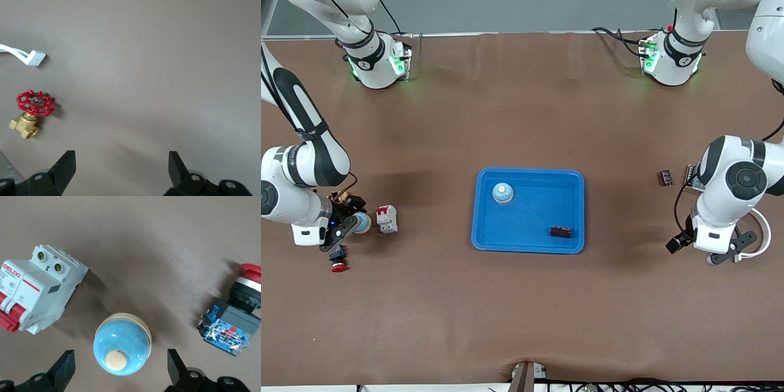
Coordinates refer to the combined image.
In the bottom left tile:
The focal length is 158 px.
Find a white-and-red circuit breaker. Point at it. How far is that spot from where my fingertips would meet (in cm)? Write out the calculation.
Where the fingertips would meet: at (121, 352), depth ~ 16.4 cm
White-and-red circuit breaker: at (34, 294), depth ~ 11.5 cm
Forward = object depth - fingertip depth = 11.5 - 16.4 = -4.9 cm
Right of the fingertips ~ -6.1 cm
Down from the fingertips ~ -6.0 cm
Total distance = sqrt(forward**2 + right**2 + down**2) = sqrt((-4.9)**2 + (-6.1)**2 + (-6.0)**2) = 9.9 cm
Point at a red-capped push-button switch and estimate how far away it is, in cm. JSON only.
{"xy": [235, 318], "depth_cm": 13.5}
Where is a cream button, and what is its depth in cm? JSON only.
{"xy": [115, 360], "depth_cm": 14.6}
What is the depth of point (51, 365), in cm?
20.4
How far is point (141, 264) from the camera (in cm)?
16.5
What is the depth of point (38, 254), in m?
0.13
